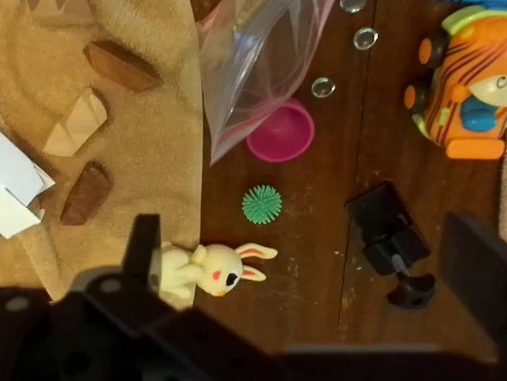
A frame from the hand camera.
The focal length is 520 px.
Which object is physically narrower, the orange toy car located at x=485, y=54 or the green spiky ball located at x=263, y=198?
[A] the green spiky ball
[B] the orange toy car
[A]
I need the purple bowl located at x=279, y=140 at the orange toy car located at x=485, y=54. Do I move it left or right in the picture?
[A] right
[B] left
[A]
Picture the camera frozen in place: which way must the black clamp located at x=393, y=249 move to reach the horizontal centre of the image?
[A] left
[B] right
[A]
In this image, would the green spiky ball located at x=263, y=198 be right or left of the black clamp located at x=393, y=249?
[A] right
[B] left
[B]
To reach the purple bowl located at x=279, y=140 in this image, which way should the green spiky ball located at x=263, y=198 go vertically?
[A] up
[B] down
[A]
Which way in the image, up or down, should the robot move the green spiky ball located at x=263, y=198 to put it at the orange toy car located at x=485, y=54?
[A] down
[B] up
[B]
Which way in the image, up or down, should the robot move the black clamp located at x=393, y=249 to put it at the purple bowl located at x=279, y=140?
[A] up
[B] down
[A]
